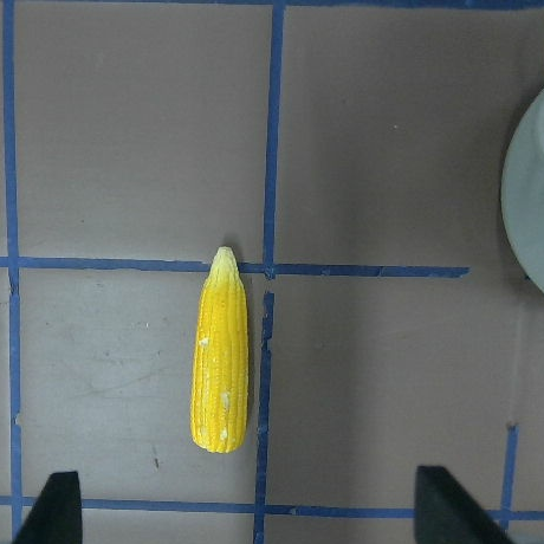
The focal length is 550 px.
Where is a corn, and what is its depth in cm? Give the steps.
Location: (219, 366)
Endpoints: (217, 451), (225, 247)
Span in the image = √((225 − 217)² + (451 − 247)²) = 204 px
Actual span ≈ 17.8 cm
Distance = focal length × actual span / span in the image = 550 × 17.8 / 204 = 48.0 cm
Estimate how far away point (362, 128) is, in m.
0.488
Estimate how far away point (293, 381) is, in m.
0.520
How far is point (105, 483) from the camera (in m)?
0.536
